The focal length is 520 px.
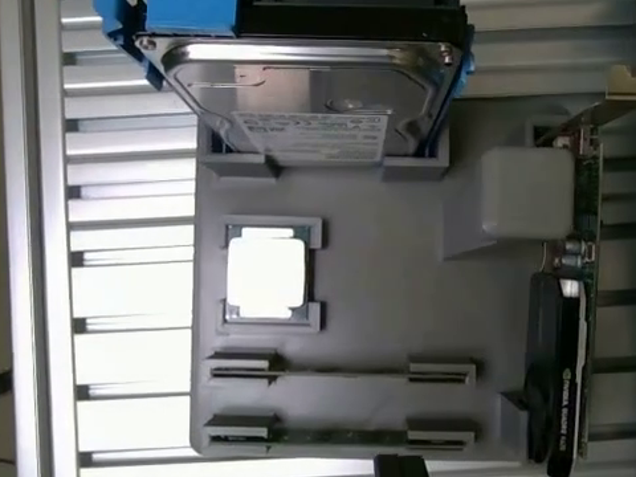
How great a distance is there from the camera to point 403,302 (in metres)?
0.295

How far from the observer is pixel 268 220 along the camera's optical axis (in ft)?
0.968

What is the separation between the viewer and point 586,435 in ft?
0.694

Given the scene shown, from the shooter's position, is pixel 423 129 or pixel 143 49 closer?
pixel 143 49

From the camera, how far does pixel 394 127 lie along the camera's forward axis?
221mm

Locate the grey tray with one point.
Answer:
(386, 309)

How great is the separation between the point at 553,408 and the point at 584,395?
1.5 cm

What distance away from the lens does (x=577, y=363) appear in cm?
21.4

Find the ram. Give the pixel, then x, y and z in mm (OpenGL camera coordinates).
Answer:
(339,436), at (12, -111, -286)

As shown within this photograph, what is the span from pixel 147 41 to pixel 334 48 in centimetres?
5.6

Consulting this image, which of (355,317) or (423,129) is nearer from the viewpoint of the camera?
(423,129)

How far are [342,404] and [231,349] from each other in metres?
0.071

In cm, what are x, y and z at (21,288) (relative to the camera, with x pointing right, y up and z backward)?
(-17.7, -3.0, -32.2)

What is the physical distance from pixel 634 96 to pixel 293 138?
13.8 centimetres

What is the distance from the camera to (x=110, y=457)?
1.028 feet

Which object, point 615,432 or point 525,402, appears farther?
point 615,432

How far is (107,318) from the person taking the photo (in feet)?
1.050

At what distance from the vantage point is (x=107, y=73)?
33.1cm

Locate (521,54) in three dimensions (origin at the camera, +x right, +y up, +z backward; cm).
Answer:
(12.3, 11.0, -31.2)
